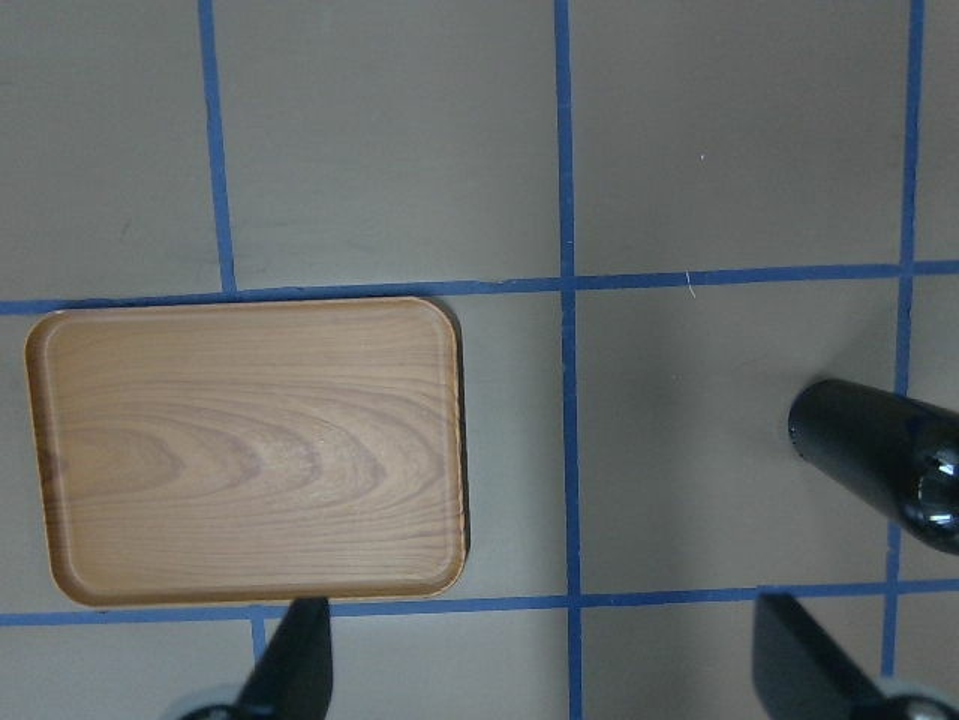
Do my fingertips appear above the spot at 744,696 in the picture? Yes.
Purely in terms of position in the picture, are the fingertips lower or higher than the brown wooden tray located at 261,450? Lower.
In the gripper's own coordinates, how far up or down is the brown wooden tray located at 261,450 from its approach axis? 5 centimeters down.
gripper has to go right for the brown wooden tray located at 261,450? No.
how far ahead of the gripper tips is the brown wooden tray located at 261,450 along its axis Around 35 centimeters.
